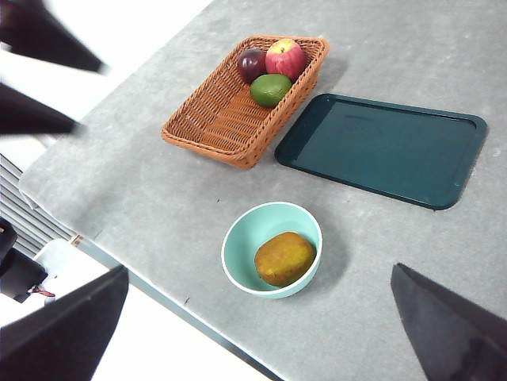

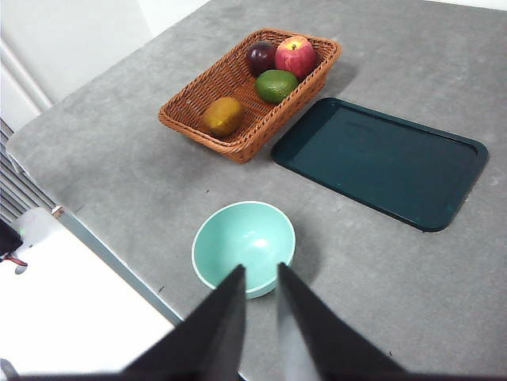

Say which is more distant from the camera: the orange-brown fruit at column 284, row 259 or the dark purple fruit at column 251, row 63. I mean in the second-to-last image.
The dark purple fruit
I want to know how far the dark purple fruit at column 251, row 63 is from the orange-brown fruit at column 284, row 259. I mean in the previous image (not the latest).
38.3 cm
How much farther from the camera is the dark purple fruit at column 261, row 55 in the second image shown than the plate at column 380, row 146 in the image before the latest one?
10.4 cm
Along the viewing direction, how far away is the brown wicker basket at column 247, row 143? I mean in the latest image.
50.0 cm
